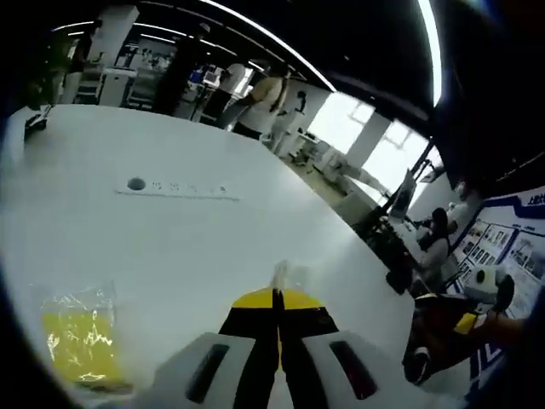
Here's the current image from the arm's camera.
Query: Is it point (234, 167) or point (406, 130) that's farther from the camera?
Result: Point (406, 130).
Query: Report the depth difference of point (186, 158) with respect to point (186, 241). Report lengths in meters.
Result: 0.20 meters.
Query: What is the depth value of point (382, 95) (meters)?
Result: 3.10 meters.
Query: Which is the closer of the two, point (205, 77) or point (409, 135)?
Result: Point (205, 77).
Query: Measure point (205, 77) to point (409, 135), straight line. Report lengths in meters.
Result: 4.85 meters.
